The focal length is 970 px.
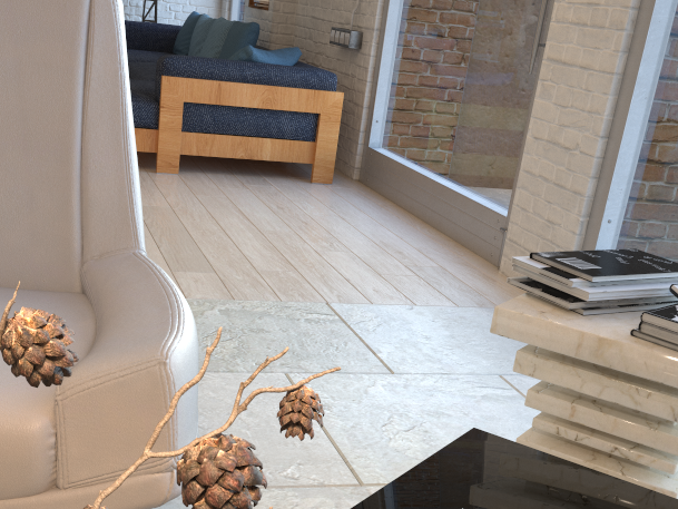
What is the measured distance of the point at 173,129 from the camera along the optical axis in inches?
222

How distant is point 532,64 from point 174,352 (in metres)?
3.14

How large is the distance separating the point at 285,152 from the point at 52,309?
416 centimetres

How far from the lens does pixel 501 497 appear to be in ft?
4.87

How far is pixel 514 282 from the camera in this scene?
2.09 m

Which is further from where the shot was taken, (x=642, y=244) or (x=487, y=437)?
(x=642, y=244)

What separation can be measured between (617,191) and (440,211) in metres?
1.45

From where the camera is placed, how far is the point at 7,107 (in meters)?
2.00

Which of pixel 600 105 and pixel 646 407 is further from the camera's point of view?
pixel 600 105

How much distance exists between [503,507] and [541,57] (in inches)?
122

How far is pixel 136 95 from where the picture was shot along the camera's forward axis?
5636 millimetres

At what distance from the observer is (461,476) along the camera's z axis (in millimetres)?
1539

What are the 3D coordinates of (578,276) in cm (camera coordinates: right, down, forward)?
(48, 5, 200)

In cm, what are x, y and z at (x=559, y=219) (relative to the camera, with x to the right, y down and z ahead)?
(87, -13, 396)

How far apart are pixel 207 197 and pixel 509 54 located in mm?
1657

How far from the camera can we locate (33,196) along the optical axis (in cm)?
199

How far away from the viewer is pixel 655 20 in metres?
3.59

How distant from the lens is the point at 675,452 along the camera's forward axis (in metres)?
1.89

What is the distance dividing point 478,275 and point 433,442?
6.14 feet

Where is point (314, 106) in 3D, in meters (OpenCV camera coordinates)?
(-0.15, -0.84, 5.86)

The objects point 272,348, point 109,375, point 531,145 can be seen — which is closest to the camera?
point 109,375

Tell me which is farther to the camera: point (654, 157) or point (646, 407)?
point (654, 157)

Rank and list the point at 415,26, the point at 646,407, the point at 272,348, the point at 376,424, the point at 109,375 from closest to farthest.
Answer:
the point at 109,375
the point at 646,407
the point at 376,424
the point at 272,348
the point at 415,26
